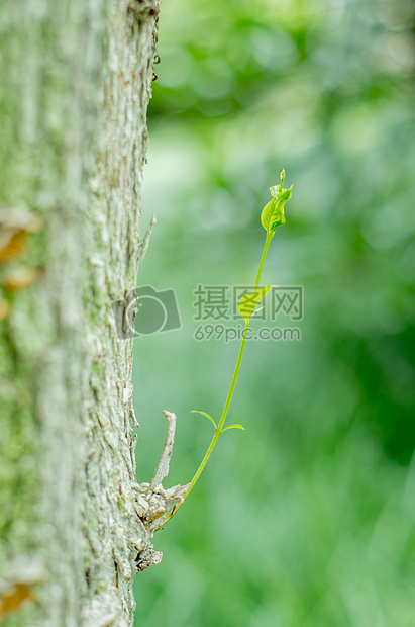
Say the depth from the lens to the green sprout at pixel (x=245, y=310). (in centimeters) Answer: About 26 centimeters.
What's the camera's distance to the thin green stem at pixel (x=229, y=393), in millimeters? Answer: About 272 millimeters.
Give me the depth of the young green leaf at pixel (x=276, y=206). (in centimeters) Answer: About 25 centimeters.
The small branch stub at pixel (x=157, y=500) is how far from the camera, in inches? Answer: About 11 inches.
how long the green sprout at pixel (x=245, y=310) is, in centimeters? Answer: About 13 centimeters.
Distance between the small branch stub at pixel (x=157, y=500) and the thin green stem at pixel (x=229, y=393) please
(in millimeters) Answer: About 46 millimeters.
